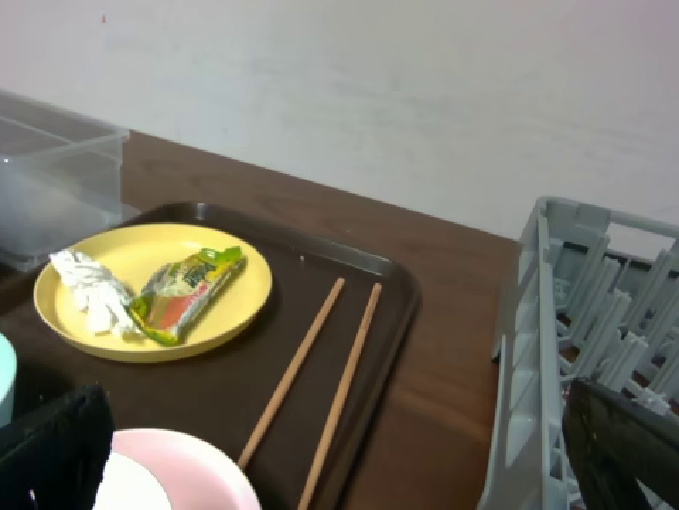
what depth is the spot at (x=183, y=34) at It's roughly 25.6 inches from the lens.
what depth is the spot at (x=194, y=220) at It's roughly 20.0 inches from the lens.
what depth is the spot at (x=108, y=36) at It's roughly 27.6 inches from the lens.
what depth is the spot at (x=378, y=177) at It's roughly 24.6 inches from the lens.
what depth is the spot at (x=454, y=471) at It's roughly 11.3 inches from the lens.
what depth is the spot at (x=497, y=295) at It's roughly 18.7 inches from the lens.
